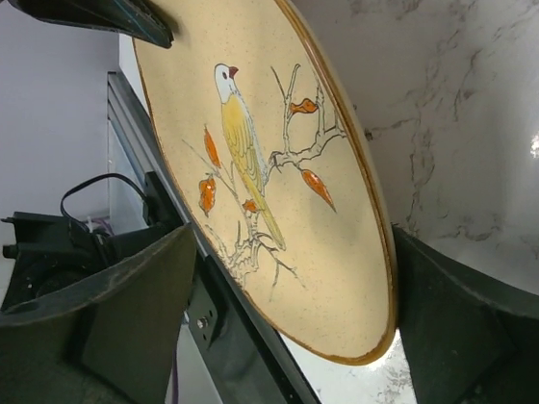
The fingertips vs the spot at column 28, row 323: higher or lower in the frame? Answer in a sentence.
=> In the frame, the fingertips appear higher than the spot at column 28, row 323.
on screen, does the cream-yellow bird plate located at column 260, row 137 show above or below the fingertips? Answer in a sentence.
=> The cream-yellow bird plate located at column 260, row 137 appears above the fingertips in the photo.
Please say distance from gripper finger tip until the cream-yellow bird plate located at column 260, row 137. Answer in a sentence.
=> It measures 1.8 inches.
